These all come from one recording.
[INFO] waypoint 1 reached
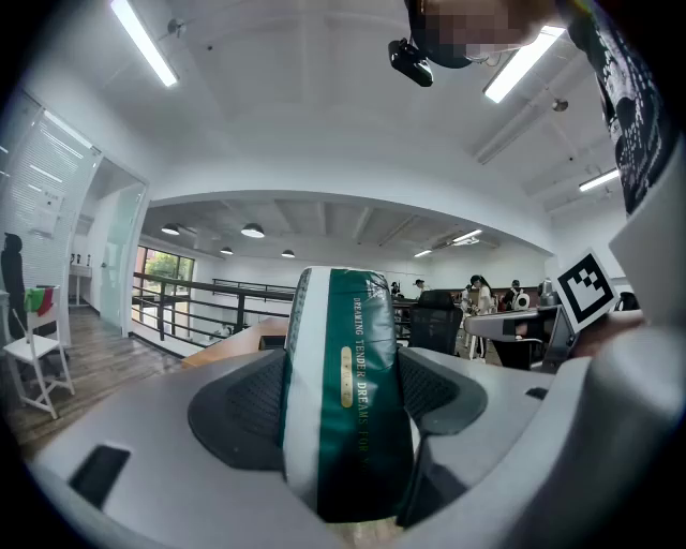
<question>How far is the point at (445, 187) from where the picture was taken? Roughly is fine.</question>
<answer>1.9 m</answer>
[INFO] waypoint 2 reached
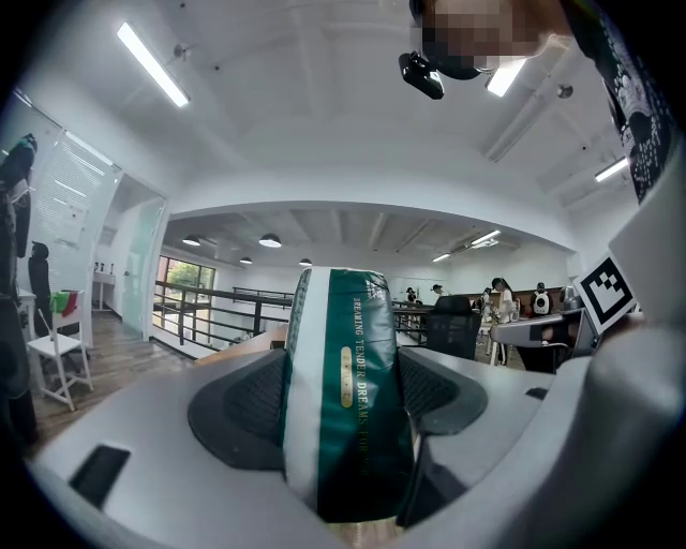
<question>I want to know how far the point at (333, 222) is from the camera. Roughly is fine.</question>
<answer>5.6 m</answer>
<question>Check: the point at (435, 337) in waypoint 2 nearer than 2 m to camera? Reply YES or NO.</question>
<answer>YES</answer>
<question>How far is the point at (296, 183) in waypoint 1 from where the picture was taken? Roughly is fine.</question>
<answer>1.7 m</answer>
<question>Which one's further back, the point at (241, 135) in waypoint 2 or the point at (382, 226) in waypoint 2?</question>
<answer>The point at (382, 226) in waypoint 2</answer>
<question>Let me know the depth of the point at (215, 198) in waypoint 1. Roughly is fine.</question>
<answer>1.8 m</answer>
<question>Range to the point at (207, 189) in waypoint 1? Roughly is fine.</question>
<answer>1.6 m</answer>
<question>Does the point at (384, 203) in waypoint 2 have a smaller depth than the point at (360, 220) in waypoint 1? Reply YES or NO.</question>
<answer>YES</answer>
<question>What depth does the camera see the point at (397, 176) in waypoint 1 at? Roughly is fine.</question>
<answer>1.8 m</answer>
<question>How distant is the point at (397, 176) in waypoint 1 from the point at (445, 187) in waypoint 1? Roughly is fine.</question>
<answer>0.7 m</answer>
